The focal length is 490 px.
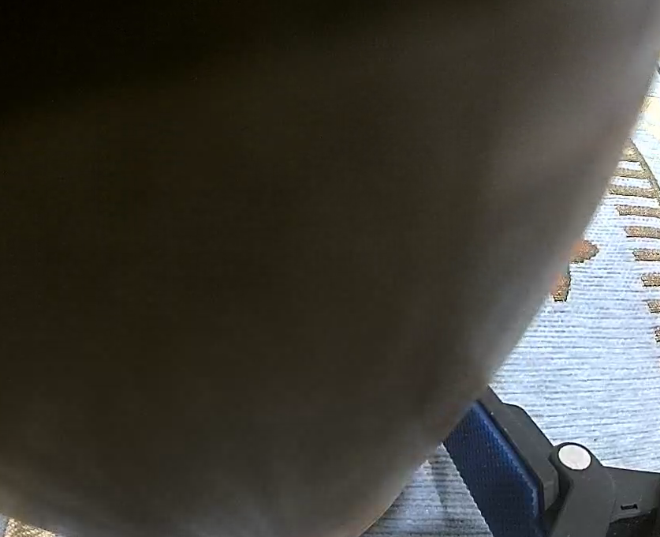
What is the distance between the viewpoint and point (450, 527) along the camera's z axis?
0.351 feet

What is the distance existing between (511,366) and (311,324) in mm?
101

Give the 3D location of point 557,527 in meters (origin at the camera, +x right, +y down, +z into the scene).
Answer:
(0.039, 0.041, 0.064)

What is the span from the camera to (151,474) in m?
0.060

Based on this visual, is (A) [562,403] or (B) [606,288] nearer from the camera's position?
(A) [562,403]

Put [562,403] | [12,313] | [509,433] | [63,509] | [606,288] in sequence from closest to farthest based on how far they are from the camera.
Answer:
[12,313] → [63,509] → [509,433] → [562,403] → [606,288]

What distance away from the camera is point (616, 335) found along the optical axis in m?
0.138

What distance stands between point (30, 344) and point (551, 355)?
137 millimetres

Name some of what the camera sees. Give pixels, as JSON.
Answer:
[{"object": "big dark holder", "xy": [143, 172]}]

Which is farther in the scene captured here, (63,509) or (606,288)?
(606,288)

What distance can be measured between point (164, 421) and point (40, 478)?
23 mm

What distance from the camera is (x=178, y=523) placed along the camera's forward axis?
0.234ft

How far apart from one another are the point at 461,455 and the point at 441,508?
0.079 ft

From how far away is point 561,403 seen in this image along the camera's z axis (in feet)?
0.415

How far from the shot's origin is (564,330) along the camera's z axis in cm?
14.0

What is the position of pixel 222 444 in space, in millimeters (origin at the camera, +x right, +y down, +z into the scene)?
(-13, 23, 60)

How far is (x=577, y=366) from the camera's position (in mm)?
133

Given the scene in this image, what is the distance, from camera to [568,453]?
0.260 feet
